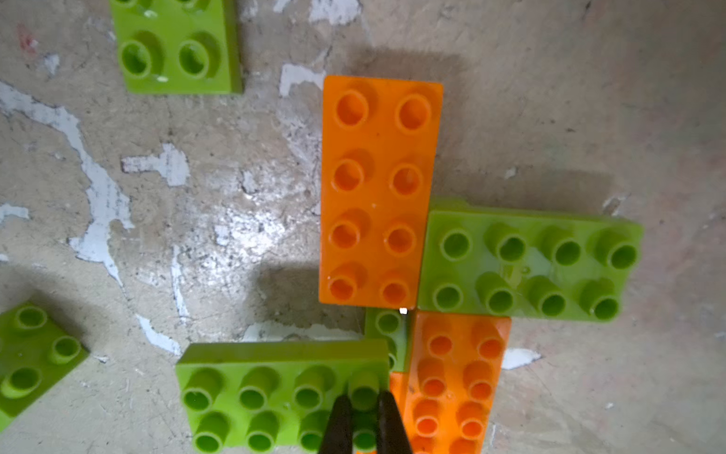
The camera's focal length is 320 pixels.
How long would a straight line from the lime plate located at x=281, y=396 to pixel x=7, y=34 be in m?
Just about 0.136 m.
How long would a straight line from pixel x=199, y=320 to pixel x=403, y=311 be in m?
Just about 0.083 m.
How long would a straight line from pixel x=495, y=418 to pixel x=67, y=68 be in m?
Just about 0.204 m.
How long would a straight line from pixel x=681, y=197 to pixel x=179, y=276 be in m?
Just about 0.184 m.
